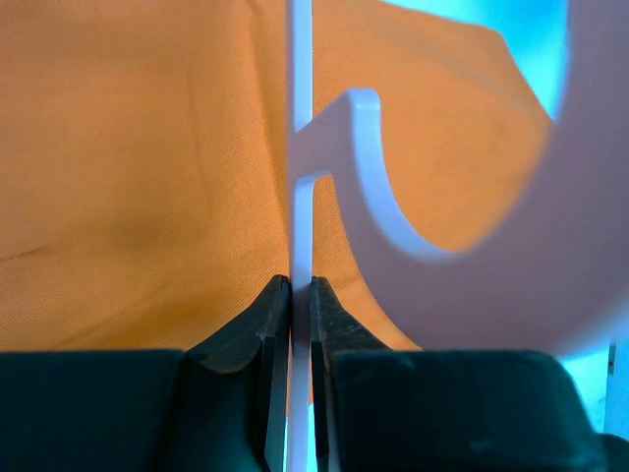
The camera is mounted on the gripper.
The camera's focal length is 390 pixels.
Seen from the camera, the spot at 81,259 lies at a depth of 7.3 inches.
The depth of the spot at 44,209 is 6.9 inches.
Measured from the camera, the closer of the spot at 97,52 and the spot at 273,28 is the spot at 97,52.
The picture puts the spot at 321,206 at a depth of 9.7 inches.
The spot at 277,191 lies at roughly 9.2 inches from the camera.
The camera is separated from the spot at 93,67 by 7.0 inches.
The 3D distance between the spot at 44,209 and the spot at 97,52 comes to 3.1 inches.
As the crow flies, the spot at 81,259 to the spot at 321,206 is 5.4 inches.
